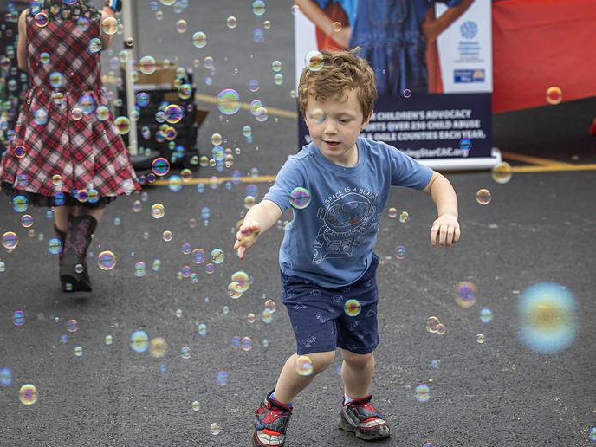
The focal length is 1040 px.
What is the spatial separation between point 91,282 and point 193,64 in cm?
675

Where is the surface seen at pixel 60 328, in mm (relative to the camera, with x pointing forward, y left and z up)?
(4624, 1053, -466)

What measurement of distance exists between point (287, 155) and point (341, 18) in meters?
1.16

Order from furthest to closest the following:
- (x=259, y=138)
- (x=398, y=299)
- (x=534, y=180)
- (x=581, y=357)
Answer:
(x=259, y=138), (x=534, y=180), (x=398, y=299), (x=581, y=357)

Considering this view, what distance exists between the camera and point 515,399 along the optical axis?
383 centimetres

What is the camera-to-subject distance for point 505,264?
5.45 metres

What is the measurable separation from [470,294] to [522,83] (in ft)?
11.3

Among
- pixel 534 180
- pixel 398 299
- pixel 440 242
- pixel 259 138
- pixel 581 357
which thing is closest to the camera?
pixel 440 242

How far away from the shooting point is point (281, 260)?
338cm

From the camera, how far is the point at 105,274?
5.36 m

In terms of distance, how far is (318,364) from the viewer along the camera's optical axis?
10.7 ft

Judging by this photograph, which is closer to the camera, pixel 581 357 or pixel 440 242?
pixel 440 242

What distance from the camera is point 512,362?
4172 mm

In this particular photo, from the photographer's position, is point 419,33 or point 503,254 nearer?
point 503,254

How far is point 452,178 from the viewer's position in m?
7.42

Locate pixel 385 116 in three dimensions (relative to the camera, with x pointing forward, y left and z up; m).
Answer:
(7.54, -0.64, 0.77)

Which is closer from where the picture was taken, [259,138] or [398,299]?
[398,299]

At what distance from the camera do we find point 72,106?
505cm

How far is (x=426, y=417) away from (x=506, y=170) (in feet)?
4.89

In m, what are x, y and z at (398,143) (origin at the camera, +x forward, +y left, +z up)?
(7.60, -0.74, 0.58)

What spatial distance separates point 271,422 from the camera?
11.0 ft

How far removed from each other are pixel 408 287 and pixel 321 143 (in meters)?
2.12

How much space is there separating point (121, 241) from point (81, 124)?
3.56ft
